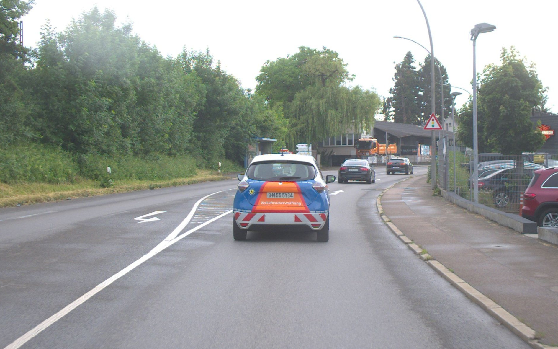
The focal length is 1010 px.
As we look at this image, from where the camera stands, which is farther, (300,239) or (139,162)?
(139,162)

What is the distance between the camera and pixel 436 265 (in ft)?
46.3

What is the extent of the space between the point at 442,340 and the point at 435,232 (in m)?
11.2

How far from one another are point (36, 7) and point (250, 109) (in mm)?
37665

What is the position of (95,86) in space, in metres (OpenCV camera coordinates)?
(-7.83, -3.75, 43.18)

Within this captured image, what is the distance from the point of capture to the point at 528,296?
10.6m

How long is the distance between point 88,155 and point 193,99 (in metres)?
24.7

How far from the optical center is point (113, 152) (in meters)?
48.8

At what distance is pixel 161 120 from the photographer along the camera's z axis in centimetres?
5735

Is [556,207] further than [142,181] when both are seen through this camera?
No

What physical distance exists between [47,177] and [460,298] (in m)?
28.3

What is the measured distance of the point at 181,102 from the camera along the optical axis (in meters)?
58.4

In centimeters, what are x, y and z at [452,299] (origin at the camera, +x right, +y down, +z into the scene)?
(186, 133, 1088)

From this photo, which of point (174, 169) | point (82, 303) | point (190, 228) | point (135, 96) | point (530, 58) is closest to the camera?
point (82, 303)

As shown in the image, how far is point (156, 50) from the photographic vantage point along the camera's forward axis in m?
60.0

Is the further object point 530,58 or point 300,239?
point 530,58

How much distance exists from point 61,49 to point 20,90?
4281 mm

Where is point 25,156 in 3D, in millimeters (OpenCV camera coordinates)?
(-9145, -635, 36527)

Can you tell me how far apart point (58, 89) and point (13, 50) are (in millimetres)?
4421

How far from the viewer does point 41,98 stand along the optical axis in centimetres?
4211

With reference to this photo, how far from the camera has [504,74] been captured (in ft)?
114

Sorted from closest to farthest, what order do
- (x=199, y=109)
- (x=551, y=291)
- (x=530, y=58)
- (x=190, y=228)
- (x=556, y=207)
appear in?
1. (x=551, y=291)
2. (x=190, y=228)
3. (x=556, y=207)
4. (x=530, y=58)
5. (x=199, y=109)

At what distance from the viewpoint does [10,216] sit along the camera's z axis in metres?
23.3
